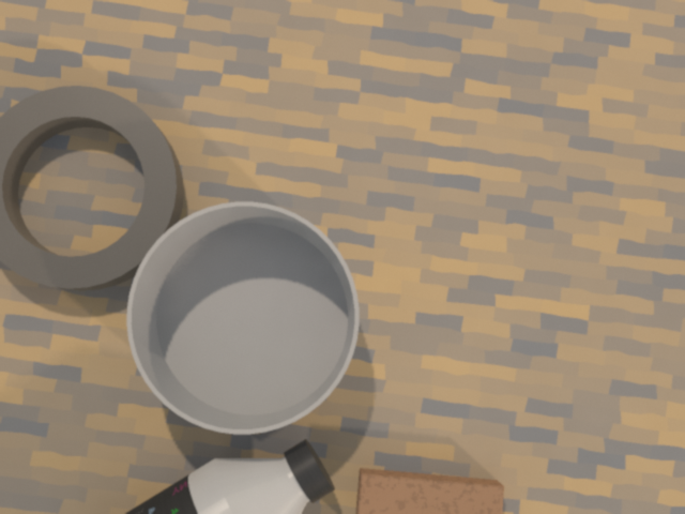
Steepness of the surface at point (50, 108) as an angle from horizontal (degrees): 0 degrees
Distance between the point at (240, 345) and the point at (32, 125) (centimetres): 16.3 cm
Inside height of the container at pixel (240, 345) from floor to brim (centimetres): 5.3 cm
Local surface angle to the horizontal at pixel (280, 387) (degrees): 0 degrees
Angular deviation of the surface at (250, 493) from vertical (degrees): 53 degrees
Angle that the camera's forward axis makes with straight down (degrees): 5 degrees
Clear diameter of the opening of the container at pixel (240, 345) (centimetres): 10.9 cm
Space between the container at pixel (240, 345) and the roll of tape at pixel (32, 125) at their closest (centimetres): 0.7 cm
